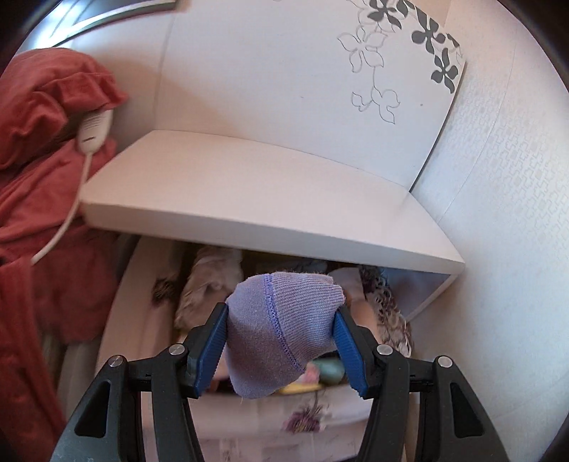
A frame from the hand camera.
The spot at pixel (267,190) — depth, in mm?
224 millimeters
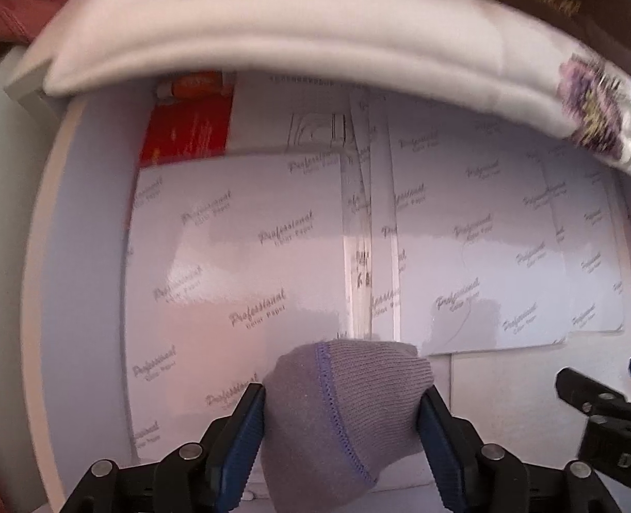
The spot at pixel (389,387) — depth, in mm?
96 millimeters
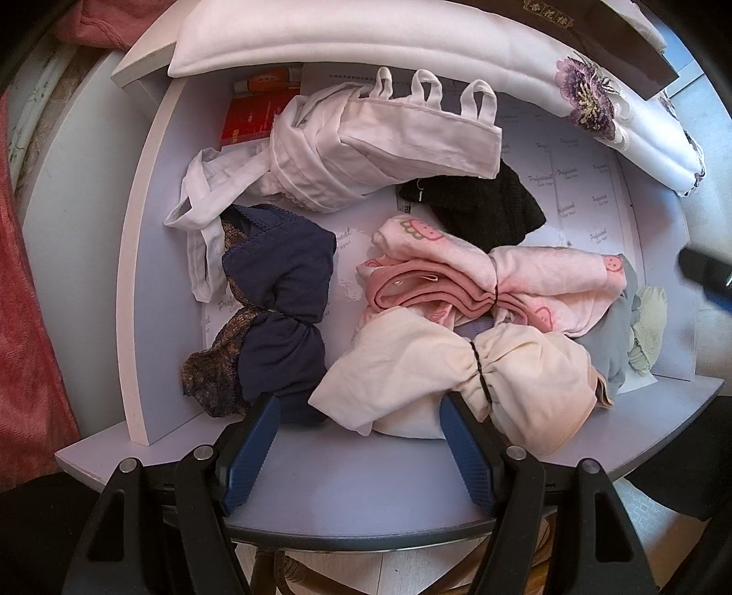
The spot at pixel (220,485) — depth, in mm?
63 millimeters
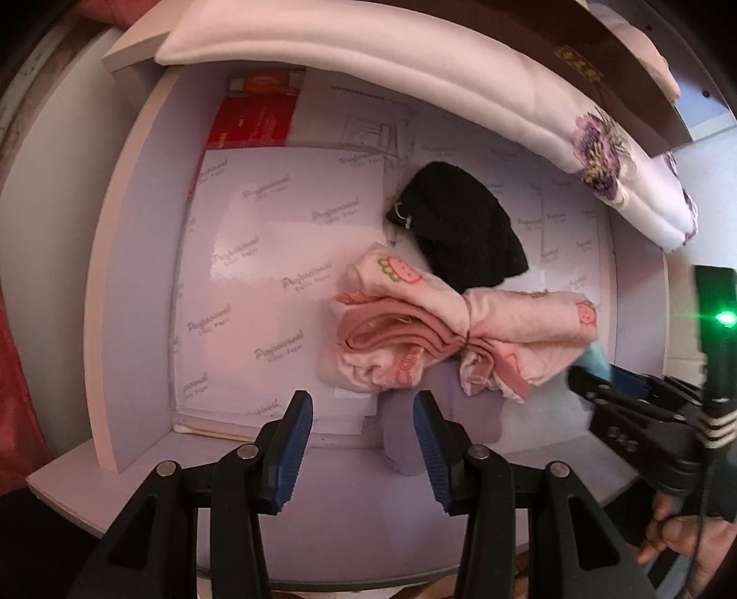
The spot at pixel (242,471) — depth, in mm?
62 millimeters
